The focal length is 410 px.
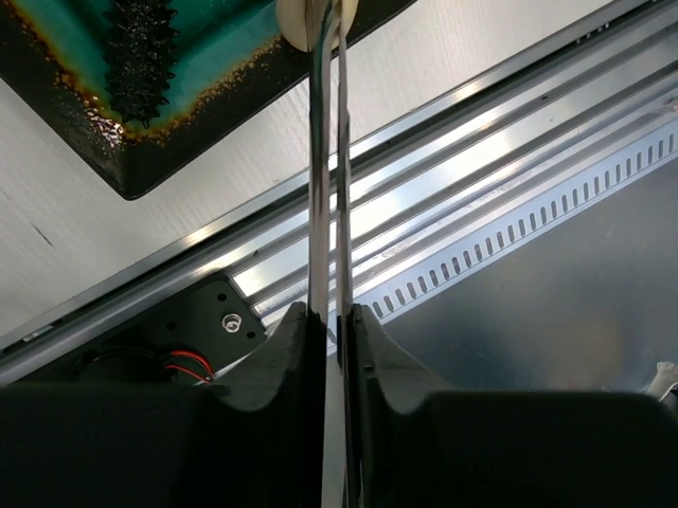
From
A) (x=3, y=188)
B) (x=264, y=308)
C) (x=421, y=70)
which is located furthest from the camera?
(x=264, y=308)

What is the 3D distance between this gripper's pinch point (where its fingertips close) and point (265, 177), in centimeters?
14.5

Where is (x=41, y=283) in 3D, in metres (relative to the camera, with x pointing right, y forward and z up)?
(-0.185, 0.253, -0.016)

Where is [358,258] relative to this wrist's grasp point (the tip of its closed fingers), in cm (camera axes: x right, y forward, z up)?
(1.6, 16.7, 1.9)

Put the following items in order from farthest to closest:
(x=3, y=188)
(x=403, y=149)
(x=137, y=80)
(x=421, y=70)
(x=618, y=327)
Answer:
(x=618, y=327), (x=403, y=149), (x=421, y=70), (x=3, y=188), (x=137, y=80)

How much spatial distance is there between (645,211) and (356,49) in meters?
0.327

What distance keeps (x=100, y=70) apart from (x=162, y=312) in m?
0.154

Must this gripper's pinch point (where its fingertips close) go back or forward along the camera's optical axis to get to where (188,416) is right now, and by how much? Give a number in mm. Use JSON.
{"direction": "back", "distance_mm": 113}

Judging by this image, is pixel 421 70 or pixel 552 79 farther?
pixel 552 79

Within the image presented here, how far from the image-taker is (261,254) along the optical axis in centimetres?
29.4

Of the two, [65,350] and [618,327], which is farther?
[618,327]

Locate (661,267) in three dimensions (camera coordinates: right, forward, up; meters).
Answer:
(0.345, 0.438, -0.010)

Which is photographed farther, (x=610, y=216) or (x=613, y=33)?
(x=610, y=216)

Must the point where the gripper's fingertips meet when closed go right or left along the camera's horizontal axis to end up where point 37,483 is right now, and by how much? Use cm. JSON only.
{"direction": "left", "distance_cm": 2.0}

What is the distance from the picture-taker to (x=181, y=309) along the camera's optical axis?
287 mm

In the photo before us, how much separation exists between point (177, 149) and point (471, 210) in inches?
8.66

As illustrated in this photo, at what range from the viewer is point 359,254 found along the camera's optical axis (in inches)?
12.39

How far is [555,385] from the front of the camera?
18.89 inches

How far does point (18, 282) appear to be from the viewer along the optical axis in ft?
0.815

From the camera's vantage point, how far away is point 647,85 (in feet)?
1.066

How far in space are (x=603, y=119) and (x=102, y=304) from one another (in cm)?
40.1

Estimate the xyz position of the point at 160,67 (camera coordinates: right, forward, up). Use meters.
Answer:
(-0.088, 0.200, 0.093)

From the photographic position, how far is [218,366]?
0.317 m

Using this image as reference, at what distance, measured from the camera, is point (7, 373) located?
0.270 meters

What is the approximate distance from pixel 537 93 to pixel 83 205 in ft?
1.033

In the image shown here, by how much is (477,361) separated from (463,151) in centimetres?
21.9

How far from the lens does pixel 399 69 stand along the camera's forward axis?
261mm
